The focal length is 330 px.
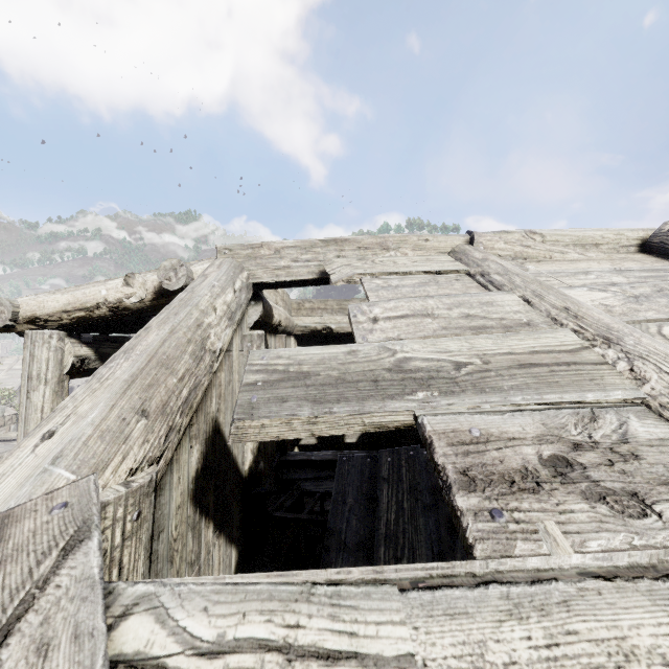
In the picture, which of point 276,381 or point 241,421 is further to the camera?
point 276,381

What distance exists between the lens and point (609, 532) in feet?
3.04

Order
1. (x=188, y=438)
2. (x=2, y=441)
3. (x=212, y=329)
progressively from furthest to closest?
(x=2, y=441) > (x=212, y=329) > (x=188, y=438)

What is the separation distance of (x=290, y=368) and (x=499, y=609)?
1216mm

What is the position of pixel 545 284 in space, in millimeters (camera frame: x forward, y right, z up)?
(2314, 1457, 344)

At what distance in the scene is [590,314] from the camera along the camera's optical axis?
188 cm

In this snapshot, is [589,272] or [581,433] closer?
[581,433]

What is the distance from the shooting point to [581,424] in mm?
1294

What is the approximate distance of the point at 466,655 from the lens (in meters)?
0.68

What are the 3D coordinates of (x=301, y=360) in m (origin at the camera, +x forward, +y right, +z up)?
(1.77, -0.17, -0.14)

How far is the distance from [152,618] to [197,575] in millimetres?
1576

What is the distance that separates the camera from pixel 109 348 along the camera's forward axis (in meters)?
4.39

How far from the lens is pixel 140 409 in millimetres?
1397

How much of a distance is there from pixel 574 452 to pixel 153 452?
1589 mm

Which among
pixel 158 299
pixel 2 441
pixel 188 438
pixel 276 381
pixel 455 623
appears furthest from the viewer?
pixel 2 441

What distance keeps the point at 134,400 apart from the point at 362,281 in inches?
76.2

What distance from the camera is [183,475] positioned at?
72.3 inches

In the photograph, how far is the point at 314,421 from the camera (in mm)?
1405

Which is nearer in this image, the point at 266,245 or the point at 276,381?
the point at 276,381

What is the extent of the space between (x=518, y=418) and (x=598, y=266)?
8.60 ft

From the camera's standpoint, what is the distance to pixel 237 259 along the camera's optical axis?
135 inches

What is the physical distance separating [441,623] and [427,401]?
0.79 m

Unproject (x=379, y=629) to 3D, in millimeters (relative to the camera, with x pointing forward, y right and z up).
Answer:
(722, 98, -637)
